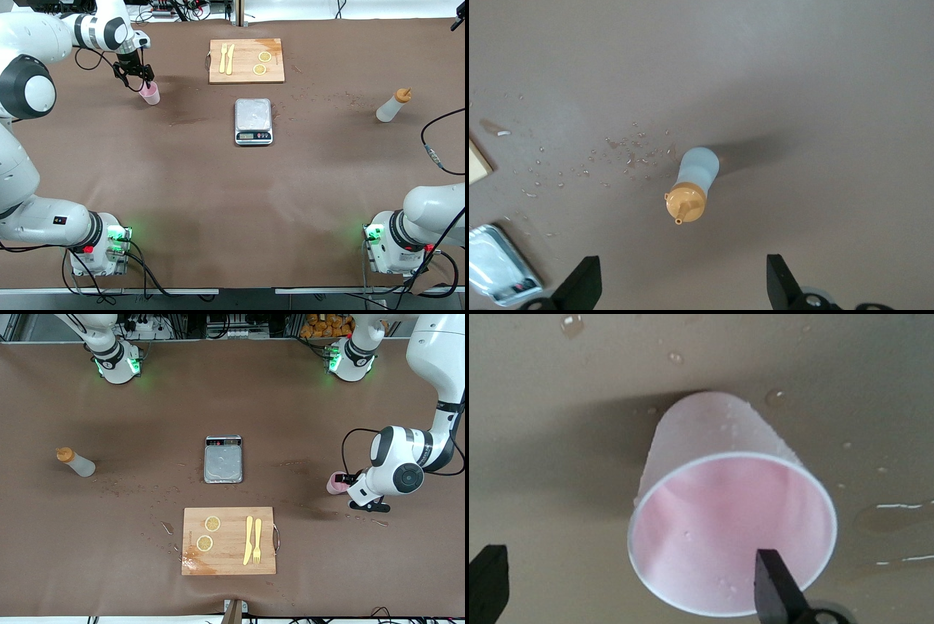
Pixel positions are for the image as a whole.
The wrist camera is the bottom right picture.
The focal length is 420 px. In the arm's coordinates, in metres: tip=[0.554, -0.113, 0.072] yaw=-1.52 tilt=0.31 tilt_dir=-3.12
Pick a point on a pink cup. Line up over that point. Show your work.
Pink cup: at (731, 517)
Spot straight below the gripper: (641, 468)
Offset right in the picture ≈ 0.047 m
Offset up in the picture ≈ -0.010 m
Picture right, in the arm's axes = (cos(yaw), sin(yaw)) = (cos(-1.52), sin(-1.52)) = (0.051, -0.999)
Picture up, in the arm's axes = (-sin(yaw), cos(yaw)) = (0.999, 0.051)
Move = offset right × picture right + offset up × picture up = 0.047 × (0.051, -0.999) + (-0.010) × (0.999, 0.051) = (-0.008, -0.047) m
Target = tip + move = (0.554, -0.113) + (-0.008, -0.047) = (0.546, -0.160) m
Distance to move = √((-0.008)² + (-0.047)²) = 0.048 m
Lined up already (within 0.02 m)? 0.048 ≥ 0.02, so no
